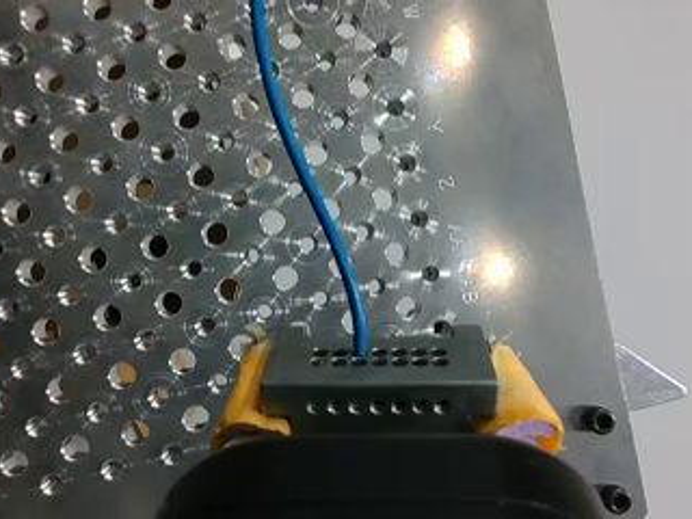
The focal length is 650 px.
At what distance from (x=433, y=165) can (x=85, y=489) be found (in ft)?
0.531

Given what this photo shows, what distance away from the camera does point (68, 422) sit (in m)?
0.219

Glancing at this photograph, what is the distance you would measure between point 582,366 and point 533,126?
8.9cm

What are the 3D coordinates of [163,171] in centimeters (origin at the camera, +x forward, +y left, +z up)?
(22.2, 6.1, 2.9)

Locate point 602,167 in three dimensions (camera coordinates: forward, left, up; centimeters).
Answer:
(25.0, -9.9, 3.5)

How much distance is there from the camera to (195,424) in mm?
223

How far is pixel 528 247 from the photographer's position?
234 mm

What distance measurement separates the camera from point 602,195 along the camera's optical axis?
25.1 cm

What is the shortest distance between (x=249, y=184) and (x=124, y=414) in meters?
0.088

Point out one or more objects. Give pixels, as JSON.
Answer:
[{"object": "connector", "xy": [383, 379]}]

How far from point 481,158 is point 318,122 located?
5.9cm

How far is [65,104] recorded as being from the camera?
0.220 meters

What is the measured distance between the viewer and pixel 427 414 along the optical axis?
0.104 m

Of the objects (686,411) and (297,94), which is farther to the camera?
(686,411)

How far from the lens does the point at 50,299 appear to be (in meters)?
0.219

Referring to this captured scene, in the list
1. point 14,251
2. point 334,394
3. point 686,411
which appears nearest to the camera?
point 334,394

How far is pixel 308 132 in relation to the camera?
22.7 centimetres

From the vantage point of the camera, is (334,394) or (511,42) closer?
(334,394)
